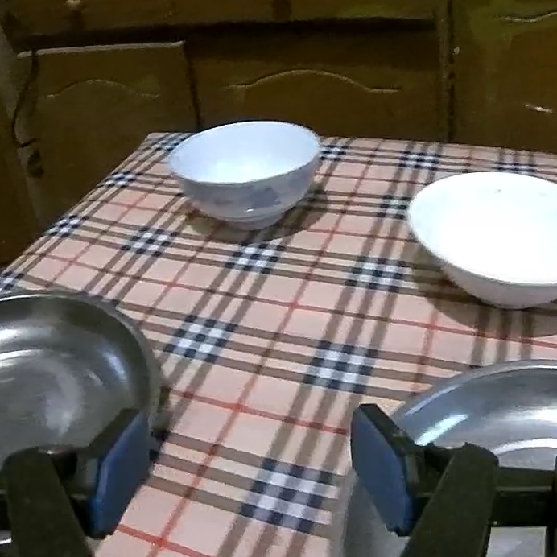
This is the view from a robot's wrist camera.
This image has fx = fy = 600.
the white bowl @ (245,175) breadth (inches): 4.6
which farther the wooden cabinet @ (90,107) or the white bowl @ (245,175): wooden cabinet
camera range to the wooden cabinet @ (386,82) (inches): 29.7
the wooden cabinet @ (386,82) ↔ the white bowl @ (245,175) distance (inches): 13.0
